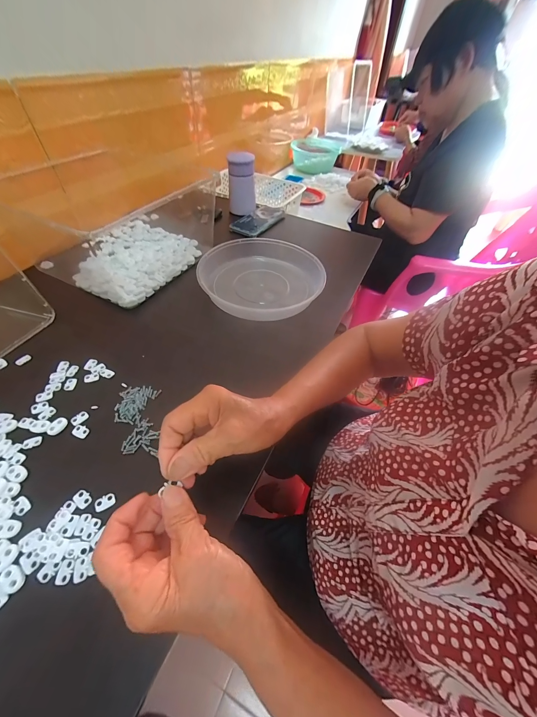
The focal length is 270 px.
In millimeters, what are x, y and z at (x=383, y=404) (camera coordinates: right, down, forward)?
(327, 134, 760)

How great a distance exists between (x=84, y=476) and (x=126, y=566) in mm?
167

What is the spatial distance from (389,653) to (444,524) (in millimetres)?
202

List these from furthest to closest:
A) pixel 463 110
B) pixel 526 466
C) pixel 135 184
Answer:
pixel 463 110, pixel 135 184, pixel 526 466

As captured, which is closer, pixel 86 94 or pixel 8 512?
pixel 8 512

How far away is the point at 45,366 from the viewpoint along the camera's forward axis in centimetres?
37.8

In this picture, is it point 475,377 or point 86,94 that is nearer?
point 475,377

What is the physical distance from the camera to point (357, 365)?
0.327 metres

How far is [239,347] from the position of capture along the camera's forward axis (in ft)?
1.392

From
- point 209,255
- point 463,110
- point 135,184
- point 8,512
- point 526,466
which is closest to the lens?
point 526,466

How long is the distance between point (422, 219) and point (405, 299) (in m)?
0.291

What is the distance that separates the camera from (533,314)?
181mm

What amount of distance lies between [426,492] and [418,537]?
0.035 m

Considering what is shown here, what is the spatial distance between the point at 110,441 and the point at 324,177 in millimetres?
1385

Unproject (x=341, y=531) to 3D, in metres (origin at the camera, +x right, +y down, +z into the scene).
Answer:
(0.090, 0.215, 0.324)

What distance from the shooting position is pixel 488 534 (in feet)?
0.547

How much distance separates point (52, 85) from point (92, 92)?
78 millimetres

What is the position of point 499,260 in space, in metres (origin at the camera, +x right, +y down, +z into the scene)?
(0.903, -0.378, 1.063)

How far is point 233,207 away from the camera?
801 millimetres

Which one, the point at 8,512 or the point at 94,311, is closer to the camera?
the point at 8,512

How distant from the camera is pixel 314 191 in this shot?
1165 millimetres

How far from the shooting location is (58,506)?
263mm

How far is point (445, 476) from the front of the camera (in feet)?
0.657
